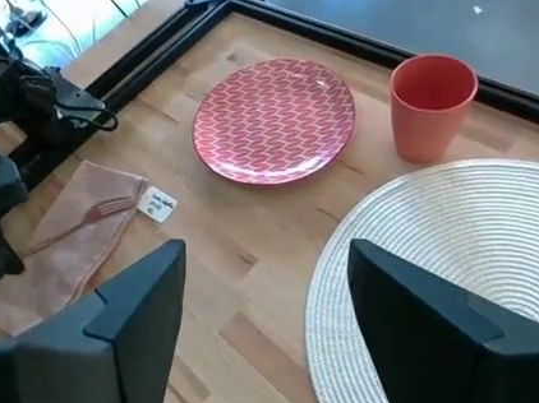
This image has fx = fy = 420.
Should someone behind the camera, looking the same way, grab the paper tag at [159, 204] with their right or left hand to avoid reaching across their body? left
Suppose two grippers wait at opposite side edges of the image. Which one, right or left, has the shorter reach to the paper tag at [159, 204]? left
Suppose the photo fades out column by column, beginning on the left. Is the placemat at [519, 227] gone before the middle of the picture? no
